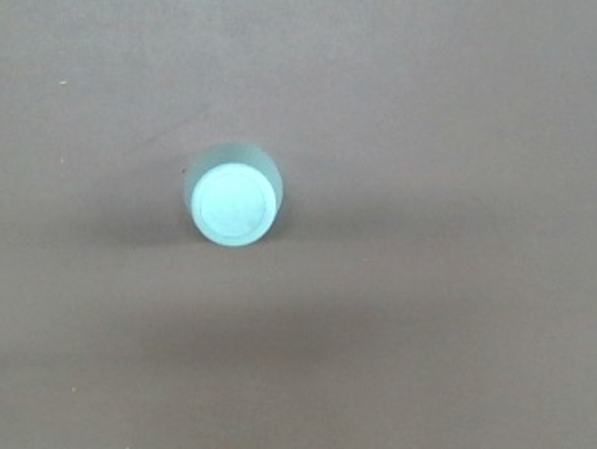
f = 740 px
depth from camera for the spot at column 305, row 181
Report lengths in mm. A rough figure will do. 569
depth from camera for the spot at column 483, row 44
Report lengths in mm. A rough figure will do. 563
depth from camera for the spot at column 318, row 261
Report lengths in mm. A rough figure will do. 580
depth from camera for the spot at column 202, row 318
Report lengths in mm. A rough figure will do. 579
